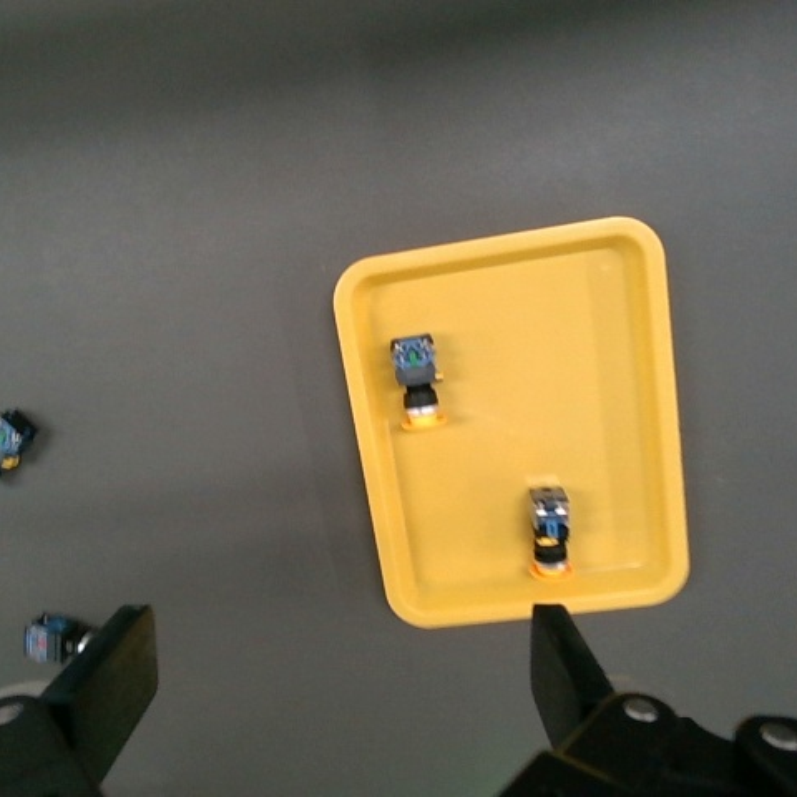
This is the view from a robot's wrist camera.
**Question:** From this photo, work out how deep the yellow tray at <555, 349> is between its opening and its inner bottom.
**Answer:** about 2.8 cm

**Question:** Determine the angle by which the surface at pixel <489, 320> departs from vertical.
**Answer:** about 89°

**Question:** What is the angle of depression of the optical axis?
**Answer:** about 77°

